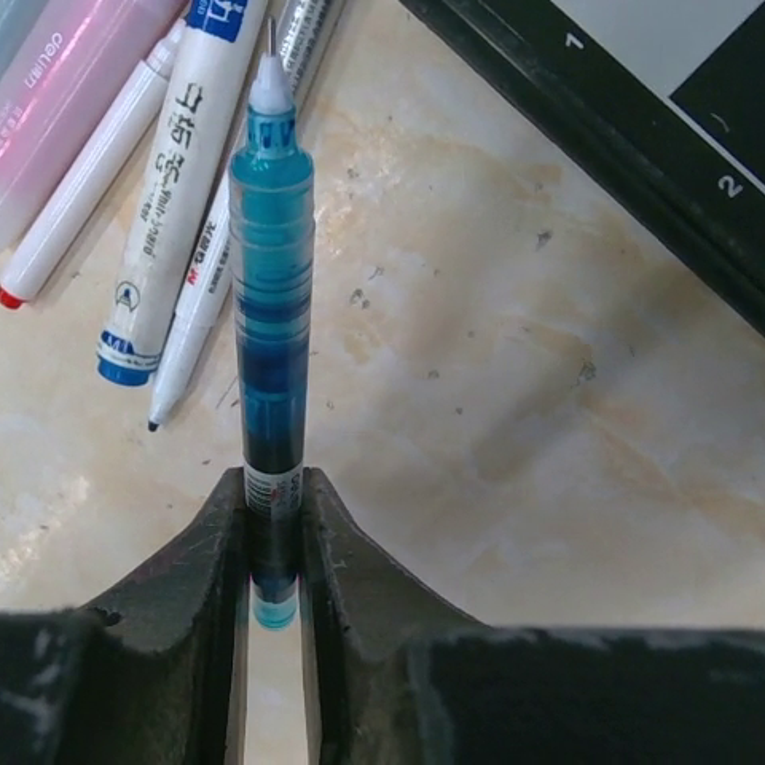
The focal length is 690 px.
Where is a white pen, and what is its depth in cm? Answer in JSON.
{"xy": [163, 251], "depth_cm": 15.4}
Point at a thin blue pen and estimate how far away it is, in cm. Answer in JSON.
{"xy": [270, 163], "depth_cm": 7.4}
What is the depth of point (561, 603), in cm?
16.1
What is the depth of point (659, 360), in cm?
14.2
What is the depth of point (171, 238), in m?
0.153
